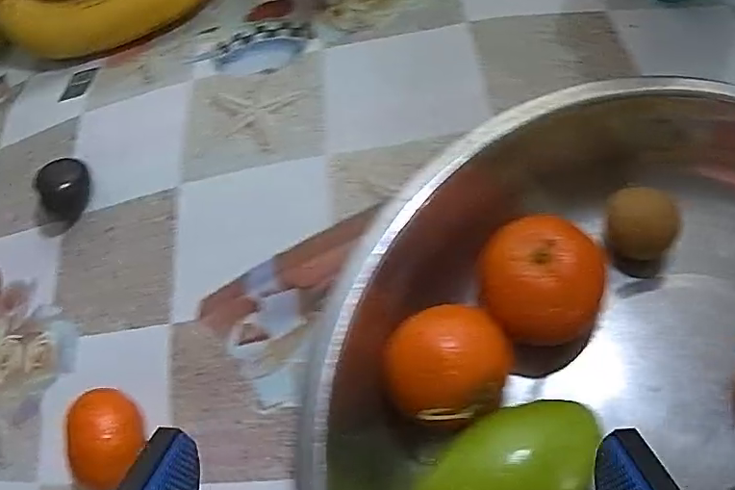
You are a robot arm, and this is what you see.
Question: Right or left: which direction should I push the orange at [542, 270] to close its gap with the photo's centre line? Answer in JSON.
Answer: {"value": "left"}

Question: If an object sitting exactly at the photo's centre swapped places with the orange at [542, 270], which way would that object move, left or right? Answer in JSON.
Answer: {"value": "right"}

